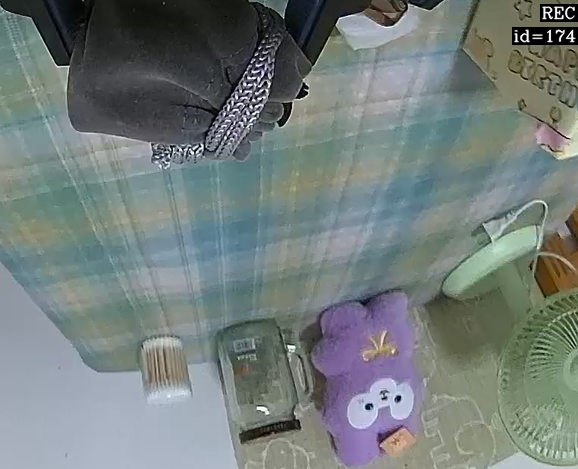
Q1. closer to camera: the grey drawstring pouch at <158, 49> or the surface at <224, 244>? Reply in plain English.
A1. Closer: the grey drawstring pouch at <158, 49>

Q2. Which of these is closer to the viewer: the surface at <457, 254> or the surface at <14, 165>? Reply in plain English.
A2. Going with the surface at <14, 165>.

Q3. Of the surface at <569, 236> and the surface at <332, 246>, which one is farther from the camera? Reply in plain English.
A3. Probably the surface at <569, 236>.

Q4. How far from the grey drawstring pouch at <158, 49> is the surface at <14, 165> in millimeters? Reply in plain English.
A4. I get 200 mm.

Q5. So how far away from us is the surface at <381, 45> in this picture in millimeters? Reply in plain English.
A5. Looks like 249 mm.

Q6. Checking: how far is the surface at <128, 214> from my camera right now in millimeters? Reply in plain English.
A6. 309 mm from the camera.

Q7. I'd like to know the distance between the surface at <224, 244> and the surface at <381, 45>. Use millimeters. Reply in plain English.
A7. roughly 206 mm

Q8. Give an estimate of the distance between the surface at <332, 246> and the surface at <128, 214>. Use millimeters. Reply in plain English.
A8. About 203 mm.

